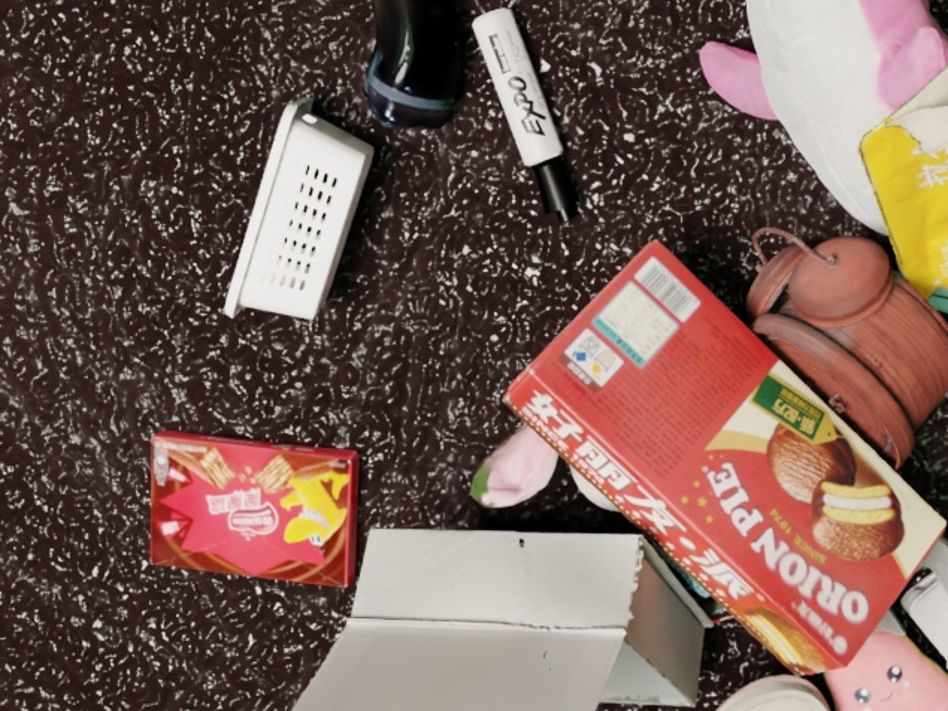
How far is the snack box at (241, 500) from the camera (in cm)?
89.6
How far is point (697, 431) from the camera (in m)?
0.734
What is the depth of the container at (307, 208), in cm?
81.7
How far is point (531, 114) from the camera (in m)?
0.801
